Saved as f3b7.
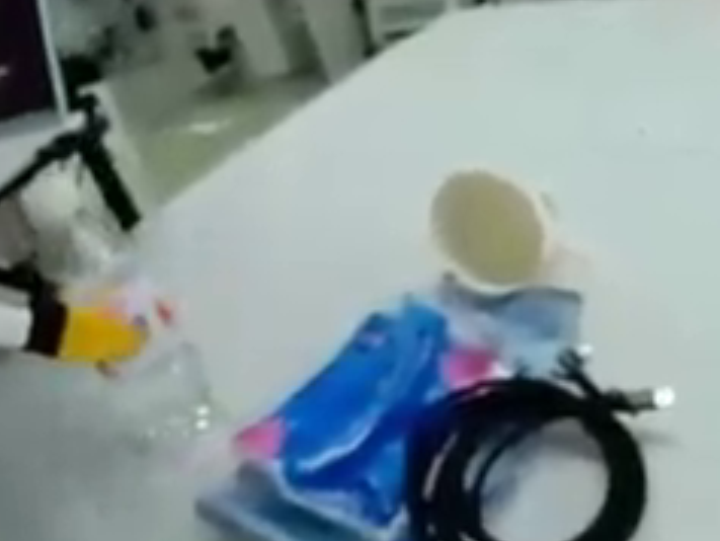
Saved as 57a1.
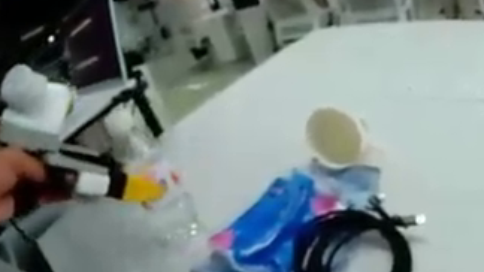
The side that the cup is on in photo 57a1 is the right.
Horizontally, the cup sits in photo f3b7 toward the right.
